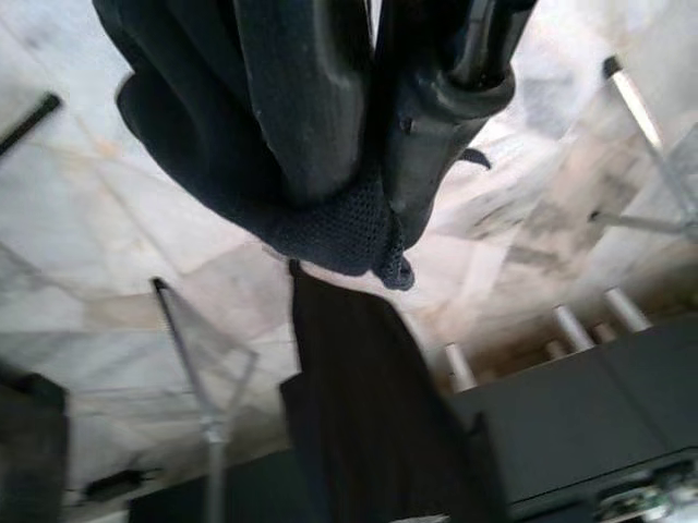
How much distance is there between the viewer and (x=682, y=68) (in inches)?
34.73

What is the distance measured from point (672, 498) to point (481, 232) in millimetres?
1009

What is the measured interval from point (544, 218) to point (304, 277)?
2.153ft

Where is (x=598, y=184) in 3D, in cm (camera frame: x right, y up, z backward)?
(63.4, 21.6, -107.7)

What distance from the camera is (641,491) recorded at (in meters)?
1.13

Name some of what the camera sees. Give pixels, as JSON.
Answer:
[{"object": "dark garment", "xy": [274, 186]}]

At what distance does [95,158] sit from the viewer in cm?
77.3

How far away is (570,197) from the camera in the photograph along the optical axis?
3.565ft

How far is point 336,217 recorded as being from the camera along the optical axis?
74 mm

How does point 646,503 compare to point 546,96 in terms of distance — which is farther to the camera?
point 646,503

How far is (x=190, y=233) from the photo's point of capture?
3.028 ft

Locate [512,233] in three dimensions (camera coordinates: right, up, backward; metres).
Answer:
(0.437, 0.097, -1.136)

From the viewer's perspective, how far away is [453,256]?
114.6 centimetres

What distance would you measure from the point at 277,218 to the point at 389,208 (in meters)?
0.02

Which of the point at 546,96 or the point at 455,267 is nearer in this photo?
the point at 546,96

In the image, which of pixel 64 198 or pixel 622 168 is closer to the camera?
pixel 64 198

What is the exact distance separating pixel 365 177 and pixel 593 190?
47.60 inches

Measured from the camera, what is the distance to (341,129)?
6.1 cm
